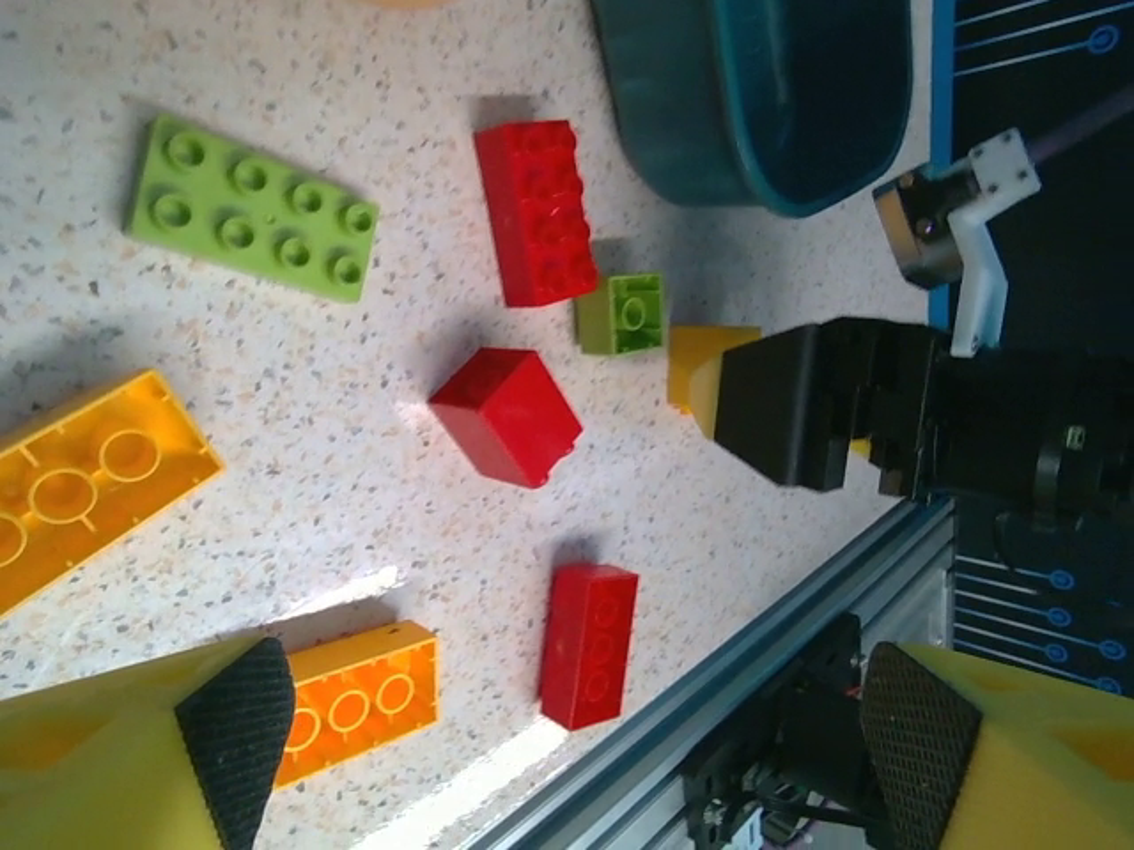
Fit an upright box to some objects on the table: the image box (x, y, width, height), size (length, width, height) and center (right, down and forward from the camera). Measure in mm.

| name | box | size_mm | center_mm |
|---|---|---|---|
| red toy brick | [429, 347, 152, 142] | [41, 34, 31] | [-24, -3, 247] |
| red toy brick | [475, 120, 124, 186] | [61, 30, 23] | [-12, -77, 253] |

